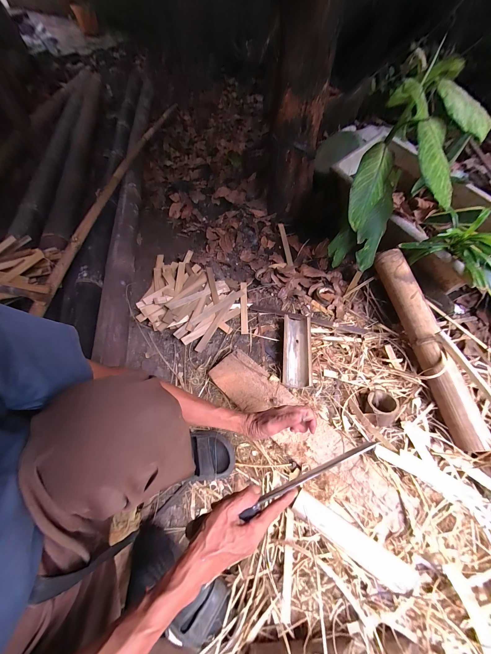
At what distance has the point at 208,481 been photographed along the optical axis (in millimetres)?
573

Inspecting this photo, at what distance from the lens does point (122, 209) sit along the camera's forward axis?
109.5 cm

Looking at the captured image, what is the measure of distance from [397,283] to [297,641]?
82.8cm

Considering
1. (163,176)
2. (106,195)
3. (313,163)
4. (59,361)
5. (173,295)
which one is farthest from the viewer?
(163,176)

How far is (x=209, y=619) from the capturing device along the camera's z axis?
43.7 cm

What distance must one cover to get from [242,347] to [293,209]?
2.426ft

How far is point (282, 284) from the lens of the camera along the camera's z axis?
86.9cm

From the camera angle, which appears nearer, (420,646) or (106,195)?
(420,646)

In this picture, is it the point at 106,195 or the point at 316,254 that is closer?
the point at 316,254

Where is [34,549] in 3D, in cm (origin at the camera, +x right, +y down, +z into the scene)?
(-22.8, 24.0, 24.9)

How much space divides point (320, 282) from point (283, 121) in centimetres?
72.2

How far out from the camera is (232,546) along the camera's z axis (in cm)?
30.0

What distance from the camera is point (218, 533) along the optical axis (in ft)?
0.994

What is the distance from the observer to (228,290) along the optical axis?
0.859 metres

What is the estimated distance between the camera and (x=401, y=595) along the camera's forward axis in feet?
1.338

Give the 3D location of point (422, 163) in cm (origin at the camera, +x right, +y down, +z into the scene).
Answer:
(39.5, -36.6, 51.5)

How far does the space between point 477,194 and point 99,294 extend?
46.23 inches

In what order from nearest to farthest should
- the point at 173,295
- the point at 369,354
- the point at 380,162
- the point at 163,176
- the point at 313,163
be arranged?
the point at 380,162
the point at 369,354
the point at 173,295
the point at 313,163
the point at 163,176

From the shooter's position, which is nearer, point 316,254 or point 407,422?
point 407,422

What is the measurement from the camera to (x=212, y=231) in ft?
3.456

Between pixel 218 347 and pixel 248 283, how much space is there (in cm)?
28.9

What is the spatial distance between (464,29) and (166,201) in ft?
4.816

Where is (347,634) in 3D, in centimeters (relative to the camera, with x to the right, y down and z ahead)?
(18.3, 55.6, 41.6)
